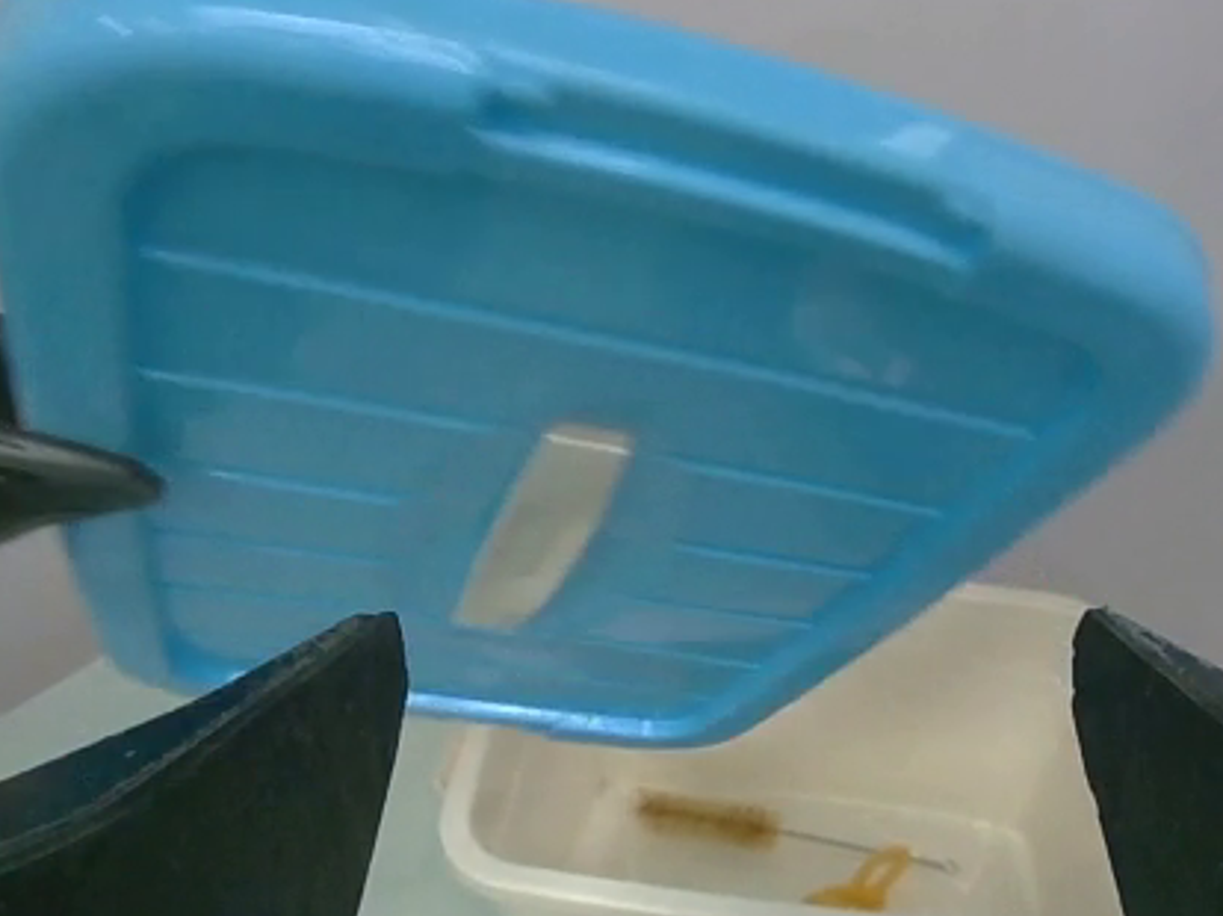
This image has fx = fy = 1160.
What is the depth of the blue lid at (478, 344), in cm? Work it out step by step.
True size ≈ 22.6 cm
Edge pixels: (1, 285), (1153, 429)
Size in pixels = √((1153 − 1)² + (429 − 285)²) = 1161 px
Distance = focal length × true size ÷ size in pixels = 1160 × 22.6 ÷ 1161 = 22.6 cm
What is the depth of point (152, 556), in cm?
30.7
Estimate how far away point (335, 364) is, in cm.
23.5
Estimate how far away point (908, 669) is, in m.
0.682
